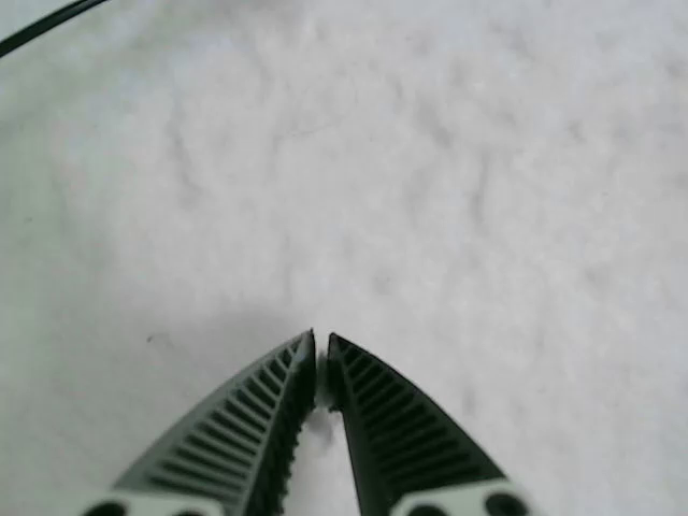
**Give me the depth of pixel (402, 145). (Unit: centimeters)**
about 14.9 cm

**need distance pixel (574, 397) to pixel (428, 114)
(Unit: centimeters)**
about 9.3 cm

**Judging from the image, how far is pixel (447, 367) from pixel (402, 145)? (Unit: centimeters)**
about 6.8 cm

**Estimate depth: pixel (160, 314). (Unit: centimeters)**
about 14.1 cm

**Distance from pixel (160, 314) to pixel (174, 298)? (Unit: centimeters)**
about 0.6 cm

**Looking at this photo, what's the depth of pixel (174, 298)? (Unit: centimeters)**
about 14.2 cm

